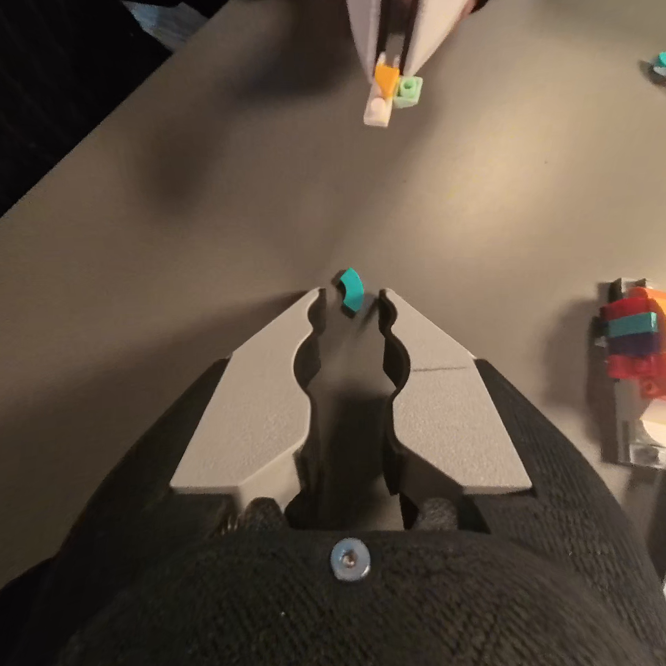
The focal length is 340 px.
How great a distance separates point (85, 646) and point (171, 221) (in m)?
0.16

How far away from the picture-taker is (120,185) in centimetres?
17.6

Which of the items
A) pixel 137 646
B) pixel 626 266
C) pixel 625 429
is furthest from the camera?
pixel 626 266

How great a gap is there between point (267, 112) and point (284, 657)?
217 mm

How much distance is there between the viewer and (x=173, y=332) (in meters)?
0.15

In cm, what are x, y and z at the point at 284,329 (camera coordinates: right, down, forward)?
(-1.5, -0.1, 10.9)

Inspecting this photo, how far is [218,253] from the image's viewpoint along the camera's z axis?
16.4 cm

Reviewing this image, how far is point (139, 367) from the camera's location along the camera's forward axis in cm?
15.1

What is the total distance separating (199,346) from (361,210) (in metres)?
0.10

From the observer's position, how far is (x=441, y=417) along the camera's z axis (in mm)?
77

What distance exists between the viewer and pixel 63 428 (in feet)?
0.48

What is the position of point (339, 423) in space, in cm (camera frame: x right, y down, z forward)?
(0.4, 3.7, 14.2)

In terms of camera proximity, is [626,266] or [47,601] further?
[626,266]

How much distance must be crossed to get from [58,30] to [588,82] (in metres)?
0.29

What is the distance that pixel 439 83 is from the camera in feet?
0.62

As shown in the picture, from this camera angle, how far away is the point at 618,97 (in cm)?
18.1

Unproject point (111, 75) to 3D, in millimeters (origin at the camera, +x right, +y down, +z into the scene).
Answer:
(-138, -162, 218)

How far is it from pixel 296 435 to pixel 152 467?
2.8cm

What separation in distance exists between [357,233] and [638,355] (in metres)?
0.13

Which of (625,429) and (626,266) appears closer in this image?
(625,429)

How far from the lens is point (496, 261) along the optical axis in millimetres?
158

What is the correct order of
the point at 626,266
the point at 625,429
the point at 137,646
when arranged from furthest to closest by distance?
1. the point at 626,266
2. the point at 625,429
3. the point at 137,646
